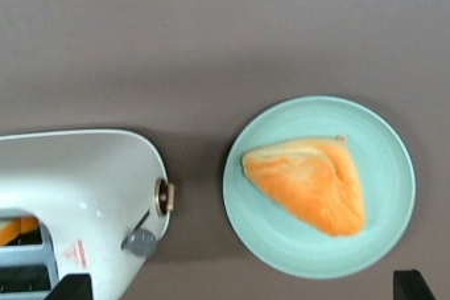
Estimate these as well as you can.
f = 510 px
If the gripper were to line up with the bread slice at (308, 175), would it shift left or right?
right
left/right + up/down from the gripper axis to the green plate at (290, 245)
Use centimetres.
right: 1.9 cm, down: 16.4 cm
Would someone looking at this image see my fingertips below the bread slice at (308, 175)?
yes
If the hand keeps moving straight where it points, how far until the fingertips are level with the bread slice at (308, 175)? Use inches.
approx. 13.5 in
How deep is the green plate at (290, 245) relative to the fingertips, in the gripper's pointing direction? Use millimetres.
approx. 386 mm
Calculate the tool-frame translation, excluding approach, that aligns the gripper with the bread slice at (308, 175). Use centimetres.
right: 3.5 cm, down: 7.1 cm
